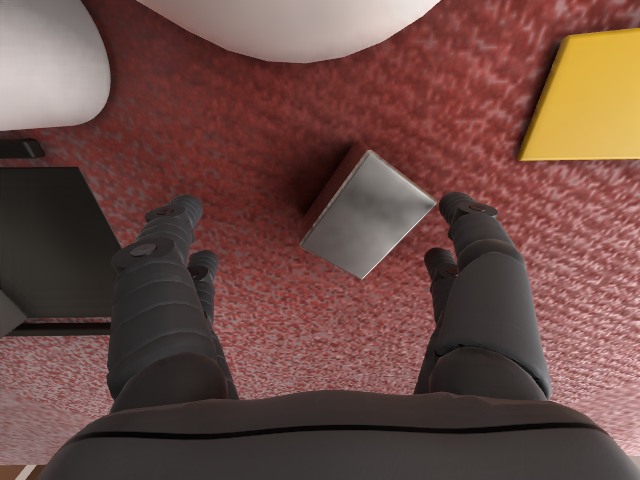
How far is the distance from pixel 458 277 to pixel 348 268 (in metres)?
0.07

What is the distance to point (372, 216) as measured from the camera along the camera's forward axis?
11.2 centimetres

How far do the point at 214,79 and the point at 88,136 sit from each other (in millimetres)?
80

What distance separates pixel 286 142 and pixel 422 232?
108 mm

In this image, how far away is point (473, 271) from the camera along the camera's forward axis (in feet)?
0.21

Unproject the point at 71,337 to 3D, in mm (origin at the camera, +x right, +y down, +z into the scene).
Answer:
(-233, 91, 211)

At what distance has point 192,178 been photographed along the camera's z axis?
13.7 cm

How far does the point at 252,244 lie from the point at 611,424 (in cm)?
55.1

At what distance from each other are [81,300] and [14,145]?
0.412 ft

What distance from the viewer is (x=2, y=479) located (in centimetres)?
138.9

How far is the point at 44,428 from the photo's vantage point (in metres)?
0.31

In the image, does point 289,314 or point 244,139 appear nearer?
point 244,139

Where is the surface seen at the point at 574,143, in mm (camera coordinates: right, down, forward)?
(136, -52, 120)

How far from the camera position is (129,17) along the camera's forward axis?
0.10 m

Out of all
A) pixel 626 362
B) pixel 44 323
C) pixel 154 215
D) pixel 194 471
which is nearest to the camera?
pixel 194 471

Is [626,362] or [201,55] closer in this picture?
[201,55]

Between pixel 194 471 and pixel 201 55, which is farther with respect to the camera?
pixel 201 55

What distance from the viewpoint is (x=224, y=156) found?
0.427 ft

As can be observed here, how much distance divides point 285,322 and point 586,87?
9.34 inches

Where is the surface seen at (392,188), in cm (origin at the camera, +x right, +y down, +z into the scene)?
(3.4, -2.4, 10.5)

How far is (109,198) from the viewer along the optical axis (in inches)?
5.61

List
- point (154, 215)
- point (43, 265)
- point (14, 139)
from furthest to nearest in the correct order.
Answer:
point (43, 265) → point (14, 139) → point (154, 215)

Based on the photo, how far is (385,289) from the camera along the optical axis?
184 mm
